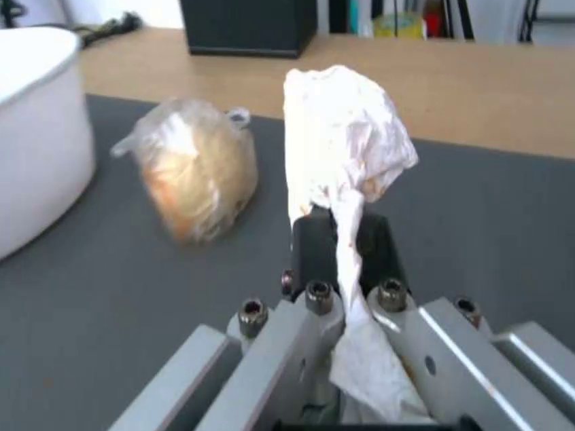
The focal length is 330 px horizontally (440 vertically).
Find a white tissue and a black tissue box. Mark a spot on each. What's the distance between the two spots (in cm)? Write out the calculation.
White tissue: pixel (350, 146), depth: about 11.7 cm
Black tissue box: pixel (241, 9), depth: about 49.9 cm
Gap across the image: about 24.1 cm
Depth gap = 49.9 - 11.7 = 38.2 cm
Straight-line distance = sqrt(gap across the image^2 + depth gap^2) = sqrt(24.1^2 + 38.2^2) = 45.2 cm
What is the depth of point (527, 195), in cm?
25.2
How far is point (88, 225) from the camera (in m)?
0.24
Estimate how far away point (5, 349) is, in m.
0.18
